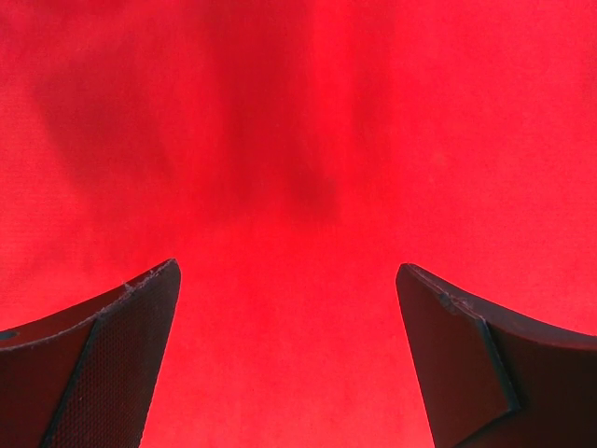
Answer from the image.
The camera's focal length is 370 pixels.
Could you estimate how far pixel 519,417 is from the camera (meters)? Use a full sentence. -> The scene depth at pixel 519,417 is 0.072 m.
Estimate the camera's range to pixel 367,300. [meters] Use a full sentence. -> From the lens, pixel 367,300 is about 0.213 m away.
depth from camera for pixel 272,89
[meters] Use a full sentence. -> The range from the camera to pixel 272,89 is 0.166 m.
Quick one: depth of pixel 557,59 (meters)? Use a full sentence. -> The image puts pixel 557,59 at a depth of 0.173 m.
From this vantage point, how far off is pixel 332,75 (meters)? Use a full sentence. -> The camera is separated from pixel 332,75 by 0.166 m.
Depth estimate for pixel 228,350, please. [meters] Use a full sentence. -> In this image, the depth of pixel 228,350 is roughly 0.217 m.
